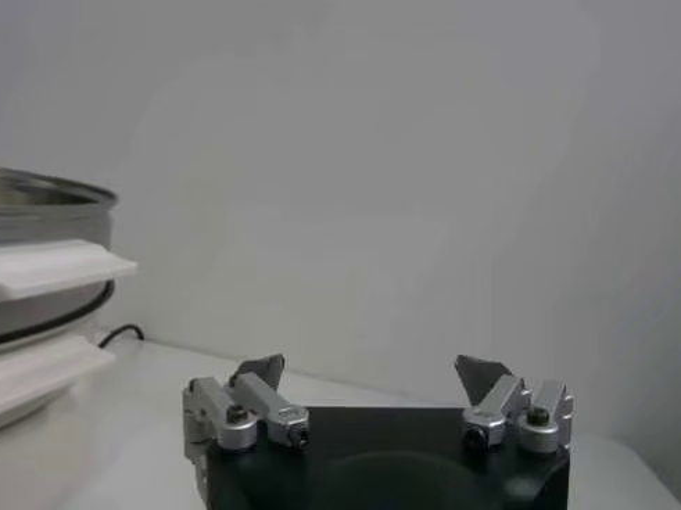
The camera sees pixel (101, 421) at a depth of 43.6 cm.
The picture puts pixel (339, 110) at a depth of 51.8 cm.
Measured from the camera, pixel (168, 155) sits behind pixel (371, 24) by 9.1 cm.
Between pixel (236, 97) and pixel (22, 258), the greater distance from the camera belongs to pixel (236, 97).
